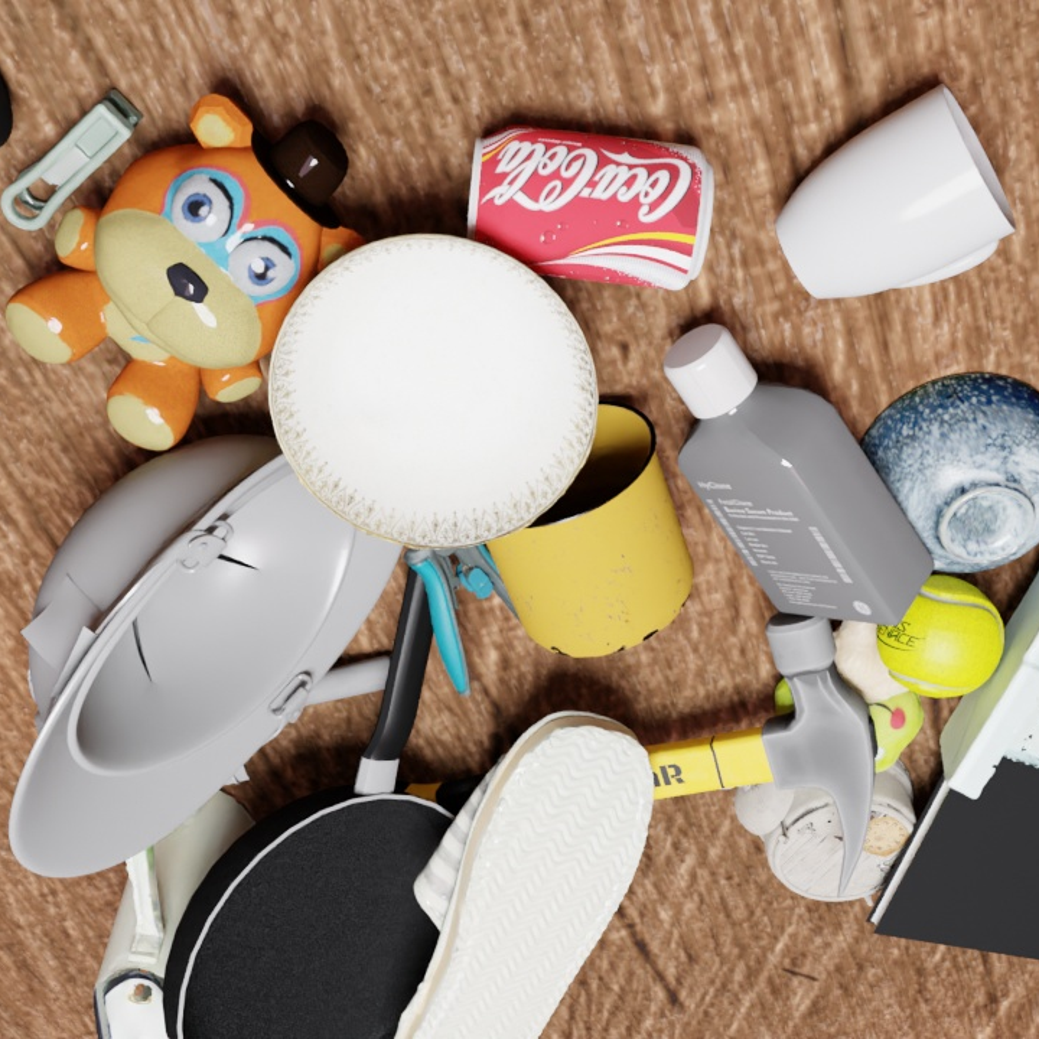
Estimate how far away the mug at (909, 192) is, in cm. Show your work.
Endpoints: (792, 272), (986, 155)
Real size ≈ 10.4 cm
Size in pixels = √((986 - 792)² + (272 - 155)²) = 227 px
Focal length ≈ 1320 px
Depth = focal length × real size / size in pixels = 1320 × 10.4 / 227 = 60.5 cm
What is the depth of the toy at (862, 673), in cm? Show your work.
Endpoints: (833, 632), (922, 727)
Real size ≈ 7.6 cm
Size in pixels = √((922 - 833)² + (727 - 632)²) = 130 px
Depth = focal length × real size / size in pixels = 1320 × 7.6 / 130 = 77.2 cm
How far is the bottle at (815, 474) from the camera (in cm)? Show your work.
Endpoints: (692, 328), (897, 624)
Real size ≈ 18.1 cm
Size in pixels = √((897 - 692)² + (624 - 328)²) = 360 px
Depth = focal length × real size / size in pixels = 1320 × 18.1 / 360 = 66.4 cm
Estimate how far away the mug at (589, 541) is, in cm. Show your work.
Endpoints: (600, 404), (665, 628)
Real size ≈ 12.1 cm
Size in pixels = √((665 - 600)² + (628 - 404)²) = 233 px
Depth = focal length × real size / size in pixels = 1320 × 12.1 / 233 = 68.5 cm
